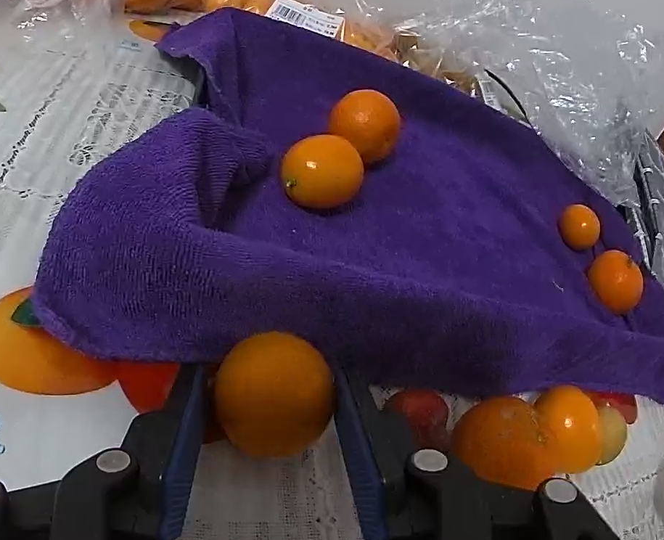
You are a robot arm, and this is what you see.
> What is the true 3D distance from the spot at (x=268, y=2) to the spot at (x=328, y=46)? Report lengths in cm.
9 cm.
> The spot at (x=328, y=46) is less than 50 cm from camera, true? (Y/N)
Y.
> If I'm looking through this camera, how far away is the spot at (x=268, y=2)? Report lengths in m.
0.31 m.
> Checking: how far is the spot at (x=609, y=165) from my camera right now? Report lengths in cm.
35 cm.
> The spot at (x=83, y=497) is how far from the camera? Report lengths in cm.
6 cm.
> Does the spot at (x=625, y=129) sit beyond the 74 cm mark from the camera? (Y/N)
N.
